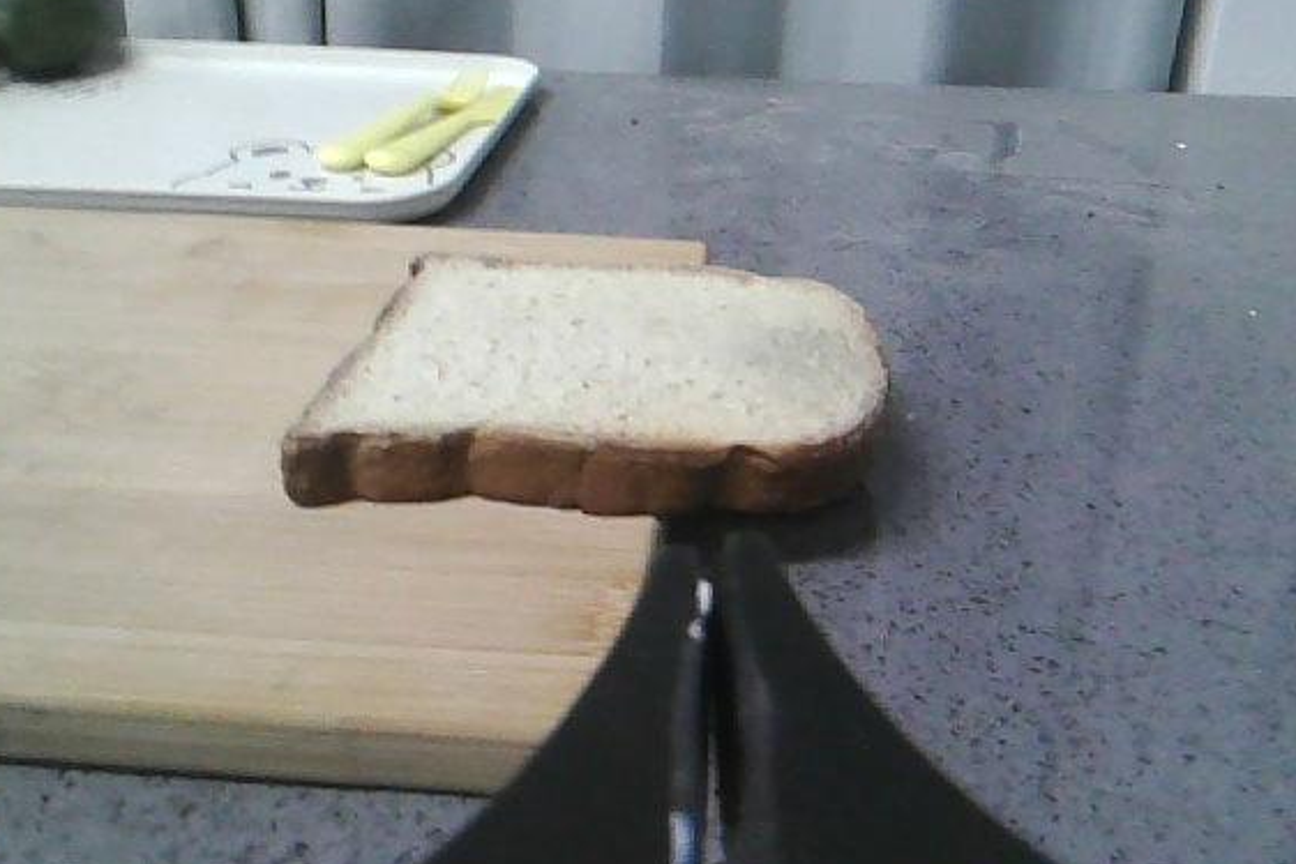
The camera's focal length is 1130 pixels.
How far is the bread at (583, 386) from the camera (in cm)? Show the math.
Physical span ≈ 13.5 cm
Edge pixels: (328, 378), (886, 396)
Apparent span = √((886 − 328)² + (396 − 378)²) = 558 px
Depth = focal length × physical span / apparent span = 1130 × 13.5 / 558 = 27.3 cm
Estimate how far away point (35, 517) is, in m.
0.25
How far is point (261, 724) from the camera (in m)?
0.20
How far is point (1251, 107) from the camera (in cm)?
69.5
